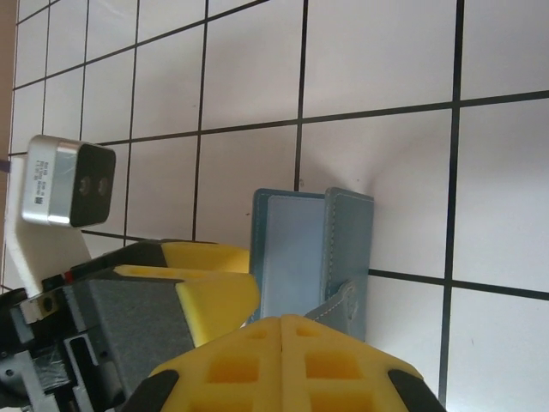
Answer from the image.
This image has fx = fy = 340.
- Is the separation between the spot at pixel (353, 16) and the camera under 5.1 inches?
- no
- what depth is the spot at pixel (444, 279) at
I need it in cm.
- 19 centimeters
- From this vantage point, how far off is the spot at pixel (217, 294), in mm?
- 143 millimeters
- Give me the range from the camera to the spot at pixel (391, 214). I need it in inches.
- 8 inches
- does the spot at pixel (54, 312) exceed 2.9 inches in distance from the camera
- yes
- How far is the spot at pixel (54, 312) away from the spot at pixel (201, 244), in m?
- 0.09 meters
